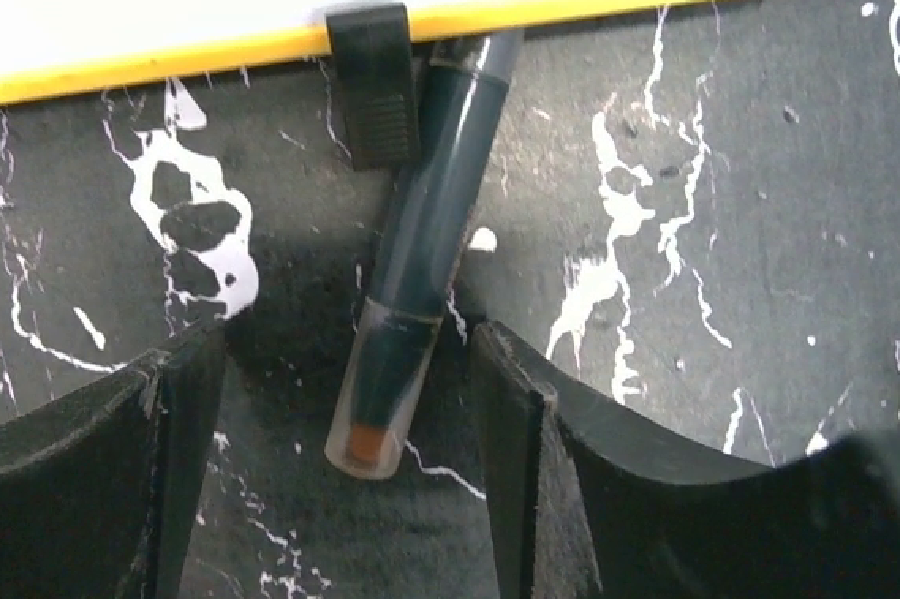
(1) Using top-left origin pixel coordinates, which of the black foot clip seen at (372, 82) or the dark pencil seen at (426, 218) has the minimum vertical coordinate?
Solution: The black foot clip.
(2) If the picture were mirrored top-to-bottom, would the dark pencil seen at (426, 218) then sit nearer the top edge than the black foot clip seen at (372, 82)?
Solution: Yes.
